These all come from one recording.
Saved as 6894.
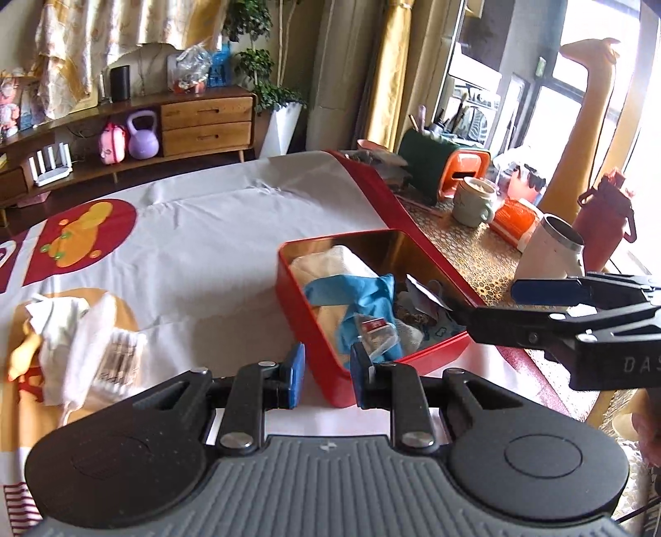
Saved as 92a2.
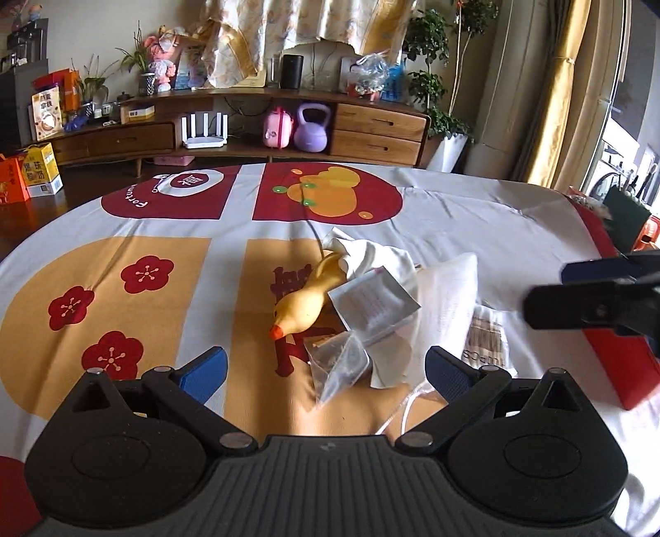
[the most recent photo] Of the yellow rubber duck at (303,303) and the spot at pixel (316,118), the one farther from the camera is the spot at pixel (316,118).
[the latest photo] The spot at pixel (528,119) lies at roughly 1358mm from the camera.
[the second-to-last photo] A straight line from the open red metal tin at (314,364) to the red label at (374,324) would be 70mm long.
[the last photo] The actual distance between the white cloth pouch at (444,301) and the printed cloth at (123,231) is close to 347mm.
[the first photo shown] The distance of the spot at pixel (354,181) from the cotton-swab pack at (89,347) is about 497mm.
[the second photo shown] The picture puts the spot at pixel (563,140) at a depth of 1266mm.
